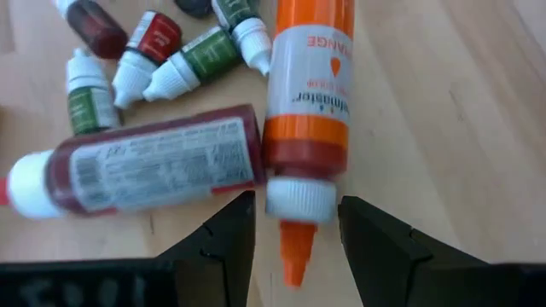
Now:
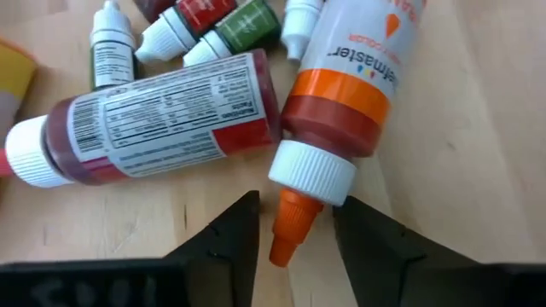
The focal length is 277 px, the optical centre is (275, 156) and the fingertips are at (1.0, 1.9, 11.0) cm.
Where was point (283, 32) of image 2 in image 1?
[245, 56]
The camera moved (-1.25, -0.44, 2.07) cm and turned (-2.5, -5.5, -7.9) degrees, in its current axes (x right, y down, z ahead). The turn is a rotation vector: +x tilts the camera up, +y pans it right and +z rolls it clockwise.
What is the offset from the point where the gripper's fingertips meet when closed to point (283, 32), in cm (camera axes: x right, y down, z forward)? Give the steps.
Match in image 1: (245, 56)
Lens distortion: small
Corrected for the turn = (245, 56) rotated by (2.5, 5.5, 7.9) degrees = (286, 41)
Shift in y = 41 - 32 = 9 px, too small to triangulate
Depth ~ 10.6 cm
Right of the camera = (x - centre x) * depth / focal length = (283 - 275) * 10.6 / 277 = 0.3 cm
Down from the camera = (y - centre y) * depth / focal length = (32 - 156) * 10.6 / 277 = -4.7 cm
Offset = (right, down, depth) - fingertips = (0.3, -4.7, 10.6) - (1.0, 1.9, 11.0) = (-0.7, -6.6, -0.4) cm
If I closed now, would that point be between the fingertips? no
